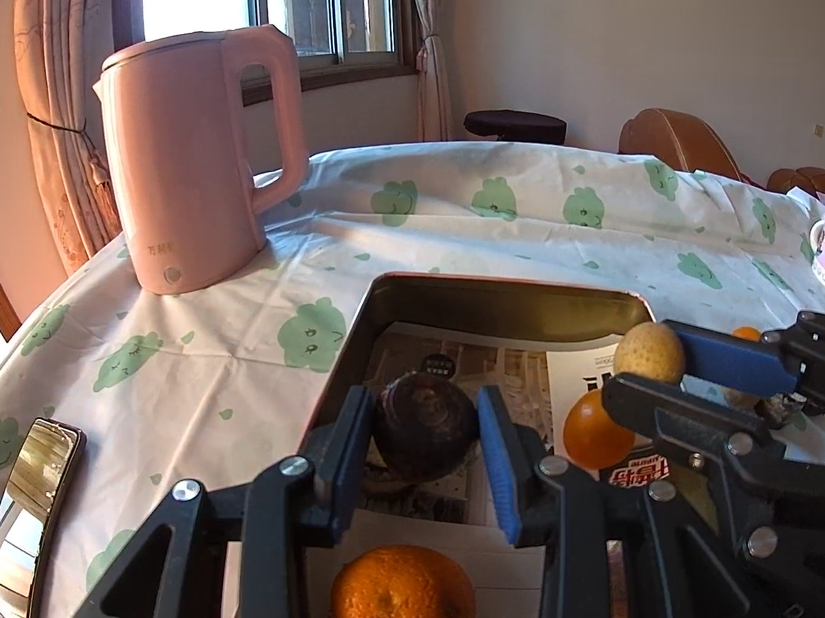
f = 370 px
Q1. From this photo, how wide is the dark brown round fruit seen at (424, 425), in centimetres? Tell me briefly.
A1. Approximately 3.4 centimeters.

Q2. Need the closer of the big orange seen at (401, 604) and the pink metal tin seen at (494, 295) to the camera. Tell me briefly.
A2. The nearer one is the big orange.

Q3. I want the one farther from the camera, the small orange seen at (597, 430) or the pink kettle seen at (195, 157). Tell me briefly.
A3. My answer is the pink kettle.

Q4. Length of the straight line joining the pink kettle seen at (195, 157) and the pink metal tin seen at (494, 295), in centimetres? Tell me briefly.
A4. Somewhere around 24.2 centimeters.

